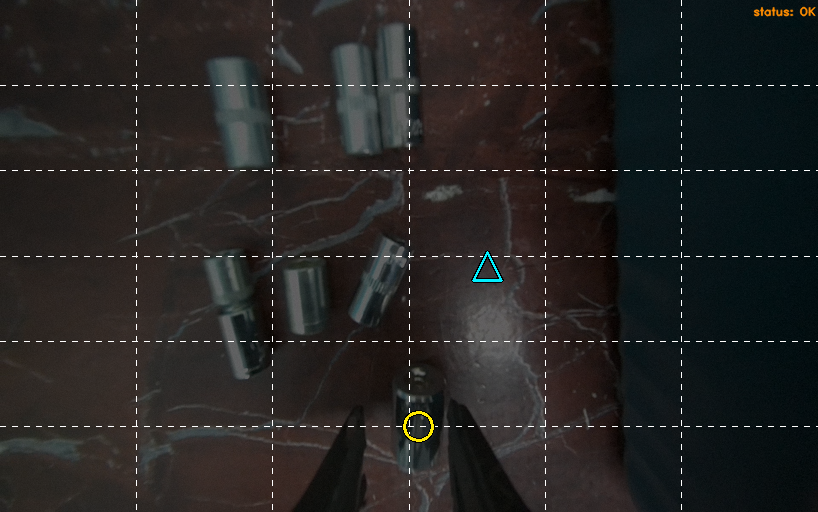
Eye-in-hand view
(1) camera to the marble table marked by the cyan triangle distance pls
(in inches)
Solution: 3.7
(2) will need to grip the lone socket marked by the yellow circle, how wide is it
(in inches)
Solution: 0.6
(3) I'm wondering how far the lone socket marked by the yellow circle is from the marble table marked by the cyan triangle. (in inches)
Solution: 2.0
